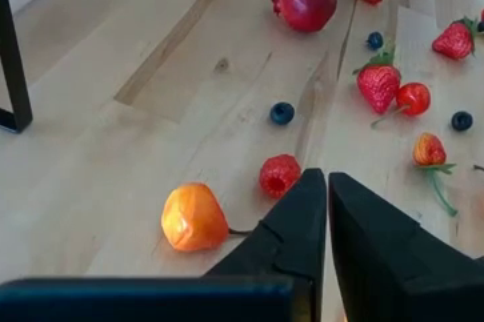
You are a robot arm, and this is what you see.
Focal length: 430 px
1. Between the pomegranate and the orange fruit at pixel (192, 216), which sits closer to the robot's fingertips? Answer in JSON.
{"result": "orange fruit"}
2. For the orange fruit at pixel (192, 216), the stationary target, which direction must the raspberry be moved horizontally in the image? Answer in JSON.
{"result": "left"}
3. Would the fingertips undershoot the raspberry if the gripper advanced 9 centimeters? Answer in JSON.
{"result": true}
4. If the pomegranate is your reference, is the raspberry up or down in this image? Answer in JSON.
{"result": "down"}
